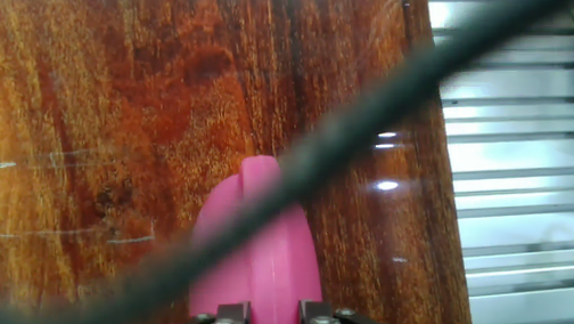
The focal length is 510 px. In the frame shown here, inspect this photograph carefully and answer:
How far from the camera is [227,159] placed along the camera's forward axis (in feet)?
1.68

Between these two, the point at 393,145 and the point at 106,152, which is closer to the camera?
the point at 106,152

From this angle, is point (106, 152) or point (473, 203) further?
point (473, 203)

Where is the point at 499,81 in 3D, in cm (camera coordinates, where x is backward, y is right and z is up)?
(-56.9, 23.3, 8.8)

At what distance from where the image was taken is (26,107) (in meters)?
0.49

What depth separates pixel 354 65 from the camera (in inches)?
21.47

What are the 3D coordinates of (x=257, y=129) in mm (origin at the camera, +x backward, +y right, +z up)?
(-521, -29, 33)

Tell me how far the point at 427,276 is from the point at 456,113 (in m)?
0.18

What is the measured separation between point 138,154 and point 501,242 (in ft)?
1.26

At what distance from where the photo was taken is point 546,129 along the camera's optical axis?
569 millimetres

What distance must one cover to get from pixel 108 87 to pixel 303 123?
196mm

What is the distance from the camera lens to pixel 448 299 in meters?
0.52

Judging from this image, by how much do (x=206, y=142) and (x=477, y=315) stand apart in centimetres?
32.6

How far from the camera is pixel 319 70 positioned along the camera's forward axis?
0.54m

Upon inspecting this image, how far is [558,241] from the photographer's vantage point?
55.2 centimetres

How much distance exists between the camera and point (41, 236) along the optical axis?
477 mm

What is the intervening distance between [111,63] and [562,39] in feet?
1.62

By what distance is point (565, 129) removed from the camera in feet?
1.88

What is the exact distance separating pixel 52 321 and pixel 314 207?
10.44 inches

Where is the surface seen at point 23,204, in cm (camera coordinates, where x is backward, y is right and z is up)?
(-47.8, -24.5, -4.0)
